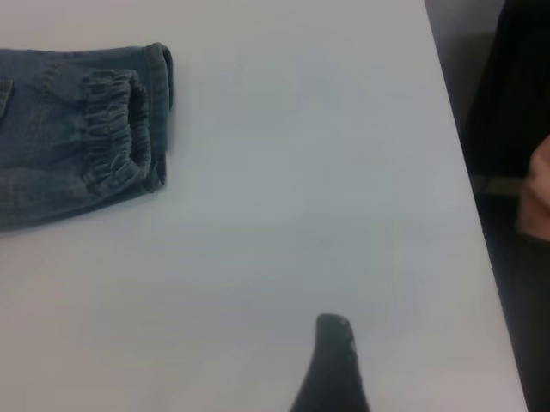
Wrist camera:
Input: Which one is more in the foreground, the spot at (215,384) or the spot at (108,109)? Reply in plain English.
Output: The spot at (215,384) is closer.
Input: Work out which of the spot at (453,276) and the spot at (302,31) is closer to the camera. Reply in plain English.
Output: the spot at (453,276)
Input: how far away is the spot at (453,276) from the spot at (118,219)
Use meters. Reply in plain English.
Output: Close to 0.292 m.
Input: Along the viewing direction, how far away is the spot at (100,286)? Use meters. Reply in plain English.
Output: About 0.432 m.
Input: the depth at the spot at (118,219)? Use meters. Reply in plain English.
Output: 0.463 m or so.
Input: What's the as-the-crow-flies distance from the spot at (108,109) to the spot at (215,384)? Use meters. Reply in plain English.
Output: It comes to 0.248 m.
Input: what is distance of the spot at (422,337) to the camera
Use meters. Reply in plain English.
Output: Roughly 0.411 m from the viewpoint.
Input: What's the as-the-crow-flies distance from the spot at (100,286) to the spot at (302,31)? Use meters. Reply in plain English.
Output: It's about 0.366 m.
